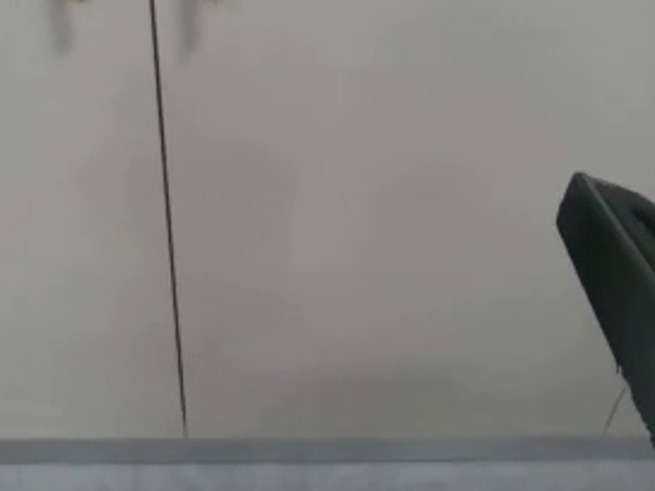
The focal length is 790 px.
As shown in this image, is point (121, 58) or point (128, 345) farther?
point (128, 345)

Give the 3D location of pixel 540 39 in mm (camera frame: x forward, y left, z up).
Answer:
(535, -135, 134)

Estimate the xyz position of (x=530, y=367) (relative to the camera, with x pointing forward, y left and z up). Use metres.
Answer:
(0.738, -0.177, -0.108)

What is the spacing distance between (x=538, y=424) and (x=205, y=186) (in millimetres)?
419

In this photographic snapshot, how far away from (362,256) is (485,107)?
0.496ft

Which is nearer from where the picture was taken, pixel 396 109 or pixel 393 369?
pixel 396 109

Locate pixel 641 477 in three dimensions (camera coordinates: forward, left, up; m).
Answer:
(0.906, -0.333, -0.250)

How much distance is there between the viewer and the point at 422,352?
715 mm

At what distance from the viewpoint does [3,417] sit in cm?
72.3

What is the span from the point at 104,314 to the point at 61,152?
16.2 cm

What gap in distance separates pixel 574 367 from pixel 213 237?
1.161ft

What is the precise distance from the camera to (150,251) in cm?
61.2

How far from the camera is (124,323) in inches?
25.93

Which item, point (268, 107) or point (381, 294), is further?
point (381, 294)

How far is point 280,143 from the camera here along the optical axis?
0.563 metres

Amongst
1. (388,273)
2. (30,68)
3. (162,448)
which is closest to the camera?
(30,68)

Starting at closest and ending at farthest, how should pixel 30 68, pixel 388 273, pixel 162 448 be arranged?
1. pixel 30 68
2. pixel 388 273
3. pixel 162 448

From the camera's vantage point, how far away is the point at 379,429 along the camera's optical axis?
0.777m

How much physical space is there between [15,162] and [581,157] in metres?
0.409

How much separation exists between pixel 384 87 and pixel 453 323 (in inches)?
9.40

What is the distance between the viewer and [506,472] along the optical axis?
89.5 centimetres

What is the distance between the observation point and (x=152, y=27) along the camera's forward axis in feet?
1.639

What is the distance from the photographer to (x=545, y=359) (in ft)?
2.403
